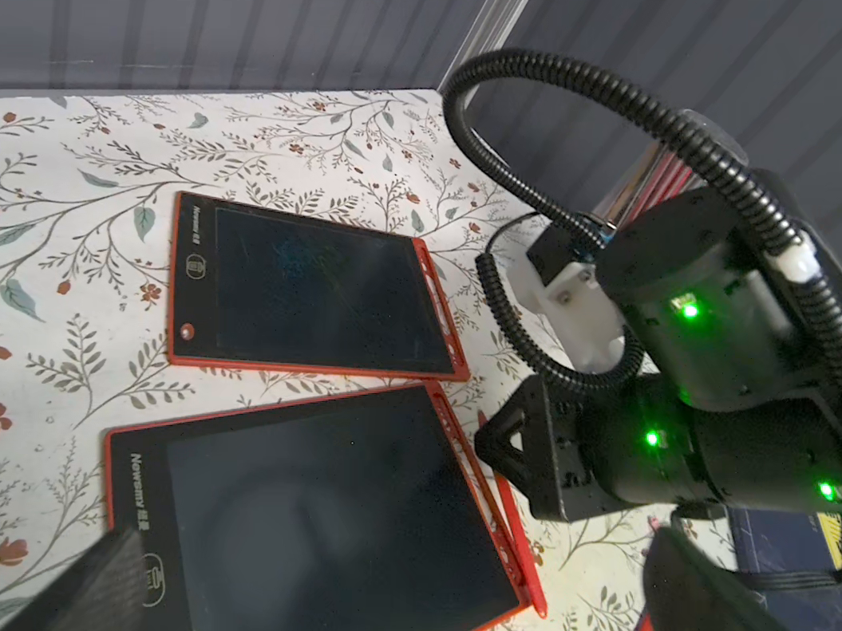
Q: Tell me the sideways distance I'd have to cover to line up with the red tablet located at [302, 294]. Use cm.
A: 6.3 left
Q: From fingertips to the red stylus located at [536, 597], what's the distance (cm)? Leave out the unit.
A: 28.4
Q: Along the gripper's pointing direction, how far is the fingertip plane from the red tablet located at [302, 294] (cm)? Leave out the unit.
A: 27.6
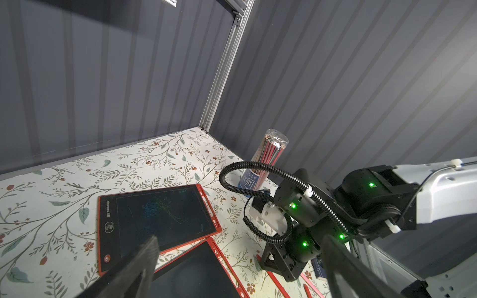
Q: Tell me the sideways distance I'd have to cover to line up with the red tablet located at [173, 213]. Use cm.
A: 14.4 left
Q: From fingertips to the floral table cover located at [48, 199], what's the distance (cm)? Leave out the unit.
A: 39.0
Q: Along the gripper's pointing direction, how far is the fingertip plane from the red tablet located at [173, 213] (cm)? Leave out the unit.
A: 20.6
